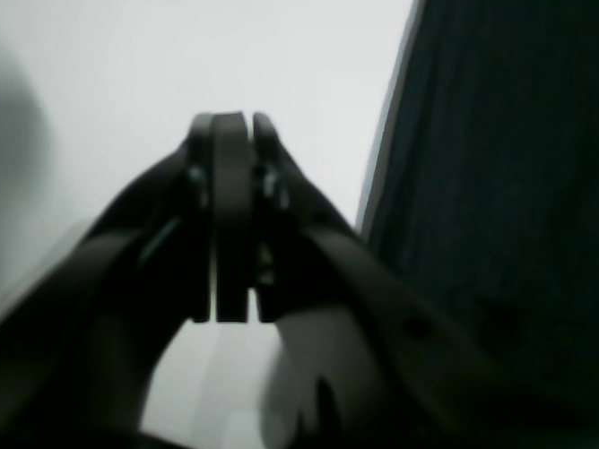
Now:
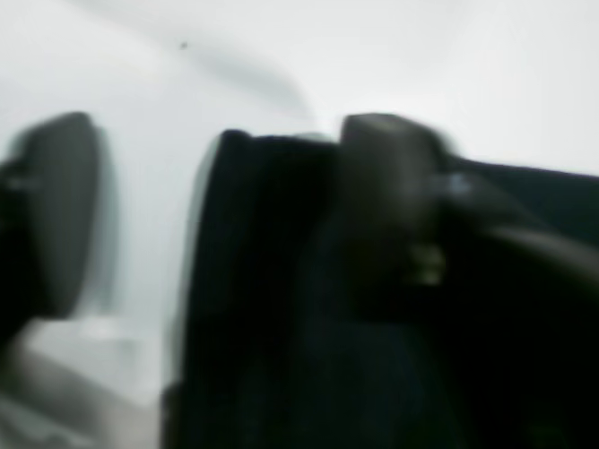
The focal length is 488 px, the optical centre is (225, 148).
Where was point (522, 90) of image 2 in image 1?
out of view
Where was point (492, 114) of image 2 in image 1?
out of view
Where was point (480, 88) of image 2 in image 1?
out of view
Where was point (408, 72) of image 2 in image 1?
out of view
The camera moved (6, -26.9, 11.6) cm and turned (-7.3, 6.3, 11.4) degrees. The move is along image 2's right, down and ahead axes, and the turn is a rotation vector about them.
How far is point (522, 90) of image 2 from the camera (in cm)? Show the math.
Same point in image 1: out of view, so can't triangulate
Depth by eye ≈ 14.2 cm
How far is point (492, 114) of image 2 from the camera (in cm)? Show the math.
Same point in image 1: out of view, so can't triangulate
Depth by eye ≈ 14.1 cm
